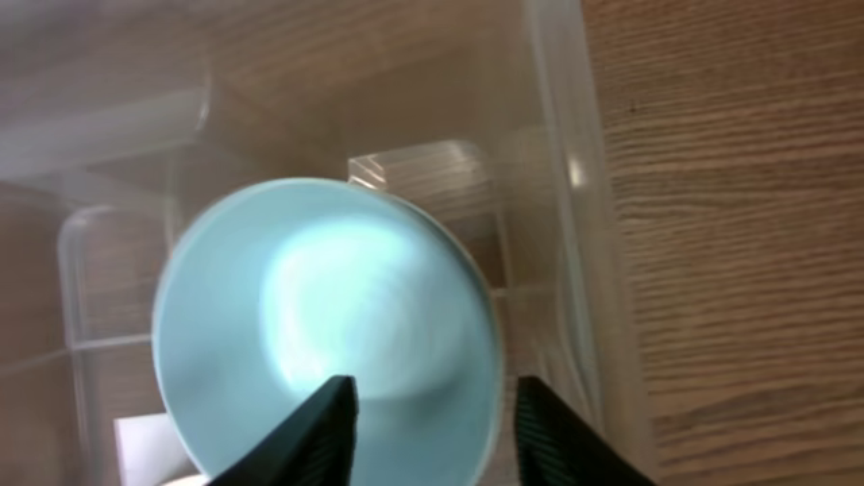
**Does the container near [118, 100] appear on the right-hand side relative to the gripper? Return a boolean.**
false

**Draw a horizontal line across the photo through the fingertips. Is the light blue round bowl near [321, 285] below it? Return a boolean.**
false

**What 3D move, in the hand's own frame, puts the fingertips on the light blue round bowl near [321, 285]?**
left by 4.4 centimeters, down by 2.0 centimeters, forward by 8.4 centimeters

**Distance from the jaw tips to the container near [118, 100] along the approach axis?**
~18.5 centimeters

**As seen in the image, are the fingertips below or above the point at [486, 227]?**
below

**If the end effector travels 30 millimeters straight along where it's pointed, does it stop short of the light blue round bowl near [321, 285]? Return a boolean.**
true

